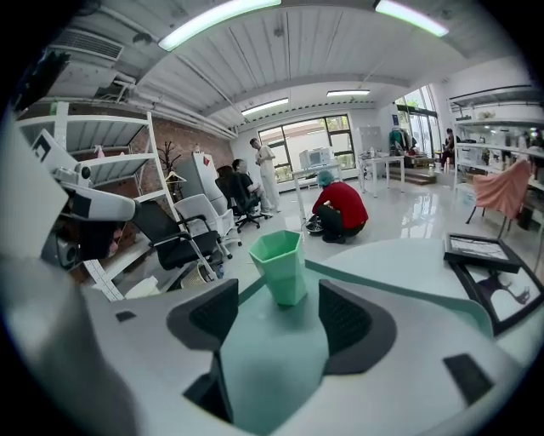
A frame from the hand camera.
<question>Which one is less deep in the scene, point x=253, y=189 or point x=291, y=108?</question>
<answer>point x=253, y=189</answer>
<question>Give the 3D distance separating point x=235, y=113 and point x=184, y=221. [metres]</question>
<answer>3.5</answer>
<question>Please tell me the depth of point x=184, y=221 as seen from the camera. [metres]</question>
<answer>1.2</answer>
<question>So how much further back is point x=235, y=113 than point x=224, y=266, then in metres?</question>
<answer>1.6</answer>
